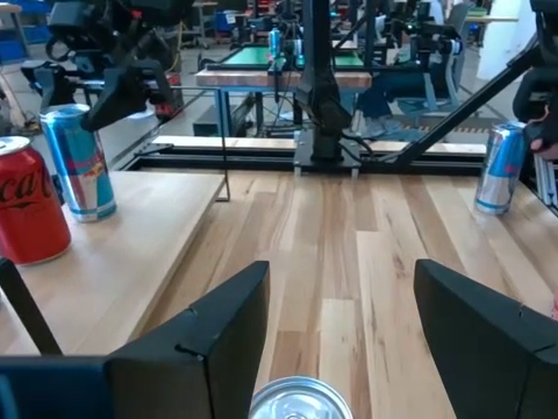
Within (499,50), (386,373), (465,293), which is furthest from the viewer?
(499,50)

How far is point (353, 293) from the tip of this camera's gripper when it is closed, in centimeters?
33.0

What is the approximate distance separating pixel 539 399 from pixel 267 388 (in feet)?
0.500

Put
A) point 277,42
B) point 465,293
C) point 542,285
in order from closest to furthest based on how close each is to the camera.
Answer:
point 465,293, point 542,285, point 277,42

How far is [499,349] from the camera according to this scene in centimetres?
6.4

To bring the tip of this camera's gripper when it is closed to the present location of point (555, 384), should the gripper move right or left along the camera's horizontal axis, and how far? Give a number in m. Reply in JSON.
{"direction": "right", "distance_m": 0.020}

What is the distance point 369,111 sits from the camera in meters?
2.016

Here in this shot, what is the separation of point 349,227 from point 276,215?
114 millimetres

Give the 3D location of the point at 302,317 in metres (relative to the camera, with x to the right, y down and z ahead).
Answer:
(0.026, 0.113, 0.394)

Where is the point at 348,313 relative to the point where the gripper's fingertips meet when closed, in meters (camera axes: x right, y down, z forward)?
(0.054, 0.091, 0.287)

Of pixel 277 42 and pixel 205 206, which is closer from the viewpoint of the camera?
pixel 205 206

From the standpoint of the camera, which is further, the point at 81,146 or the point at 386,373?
the point at 81,146

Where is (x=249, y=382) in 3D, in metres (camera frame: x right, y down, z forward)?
(-0.006, 0.038, 0.084)

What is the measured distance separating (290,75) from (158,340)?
5.674 ft

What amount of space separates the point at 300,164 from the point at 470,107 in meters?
0.318

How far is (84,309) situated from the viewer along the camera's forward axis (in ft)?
1.172

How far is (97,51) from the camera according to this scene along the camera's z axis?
0.459 m

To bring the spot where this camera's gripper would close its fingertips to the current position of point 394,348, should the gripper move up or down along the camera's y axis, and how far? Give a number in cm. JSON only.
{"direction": "down", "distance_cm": 11.3}

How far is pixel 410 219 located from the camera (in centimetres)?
55.8

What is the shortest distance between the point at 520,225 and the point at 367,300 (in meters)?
0.295

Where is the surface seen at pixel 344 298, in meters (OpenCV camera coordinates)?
(0.074, 0.099, 0.415)

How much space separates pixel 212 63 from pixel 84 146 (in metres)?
1.482

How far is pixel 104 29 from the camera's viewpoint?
45.0 centimetres

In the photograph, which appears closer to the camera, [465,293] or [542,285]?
[465,293]

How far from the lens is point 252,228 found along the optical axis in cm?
55.4

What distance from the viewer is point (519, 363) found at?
0.192 ft

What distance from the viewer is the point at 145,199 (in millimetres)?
544
